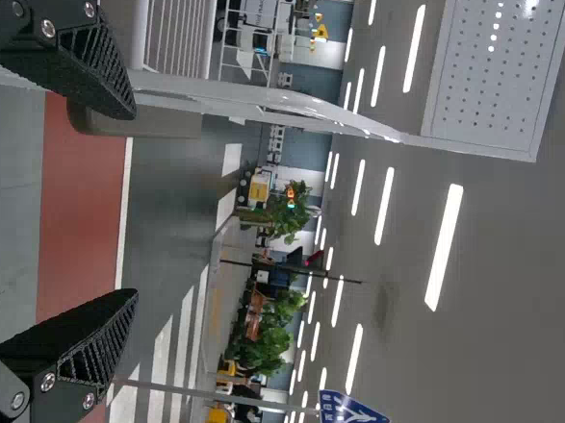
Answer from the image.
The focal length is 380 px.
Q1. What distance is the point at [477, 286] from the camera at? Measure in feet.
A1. 10

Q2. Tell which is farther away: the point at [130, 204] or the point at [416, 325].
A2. point at [416, 325]

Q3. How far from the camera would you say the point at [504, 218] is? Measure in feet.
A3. 9

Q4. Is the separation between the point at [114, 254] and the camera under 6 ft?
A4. No

